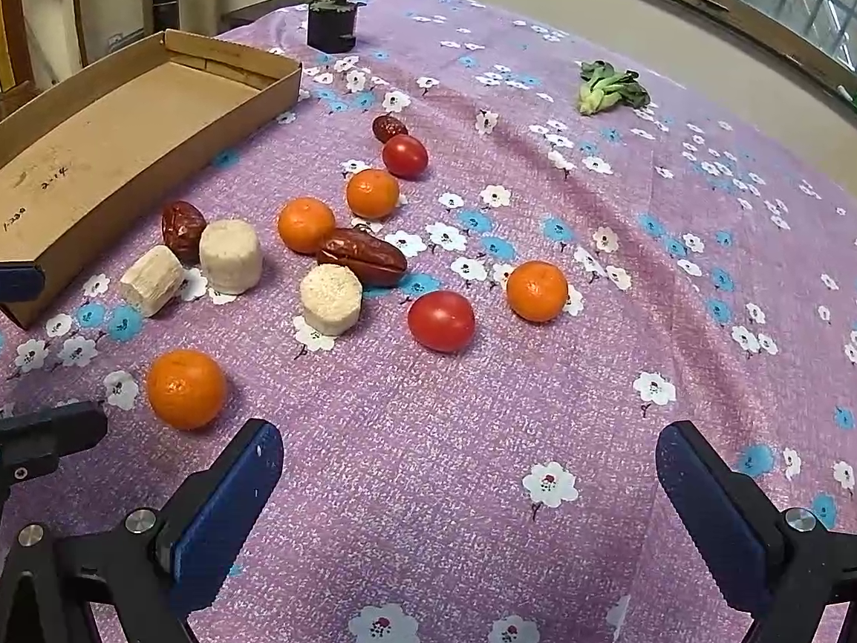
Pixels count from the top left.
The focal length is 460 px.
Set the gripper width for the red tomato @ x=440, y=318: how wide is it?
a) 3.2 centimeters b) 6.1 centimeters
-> a
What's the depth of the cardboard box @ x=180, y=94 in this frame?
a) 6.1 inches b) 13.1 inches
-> b
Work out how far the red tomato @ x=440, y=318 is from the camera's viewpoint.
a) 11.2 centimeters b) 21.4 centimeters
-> b
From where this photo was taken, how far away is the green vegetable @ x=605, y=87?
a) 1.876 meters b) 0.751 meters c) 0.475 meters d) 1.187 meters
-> c
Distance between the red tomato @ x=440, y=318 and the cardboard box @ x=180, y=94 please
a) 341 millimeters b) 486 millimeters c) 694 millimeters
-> a
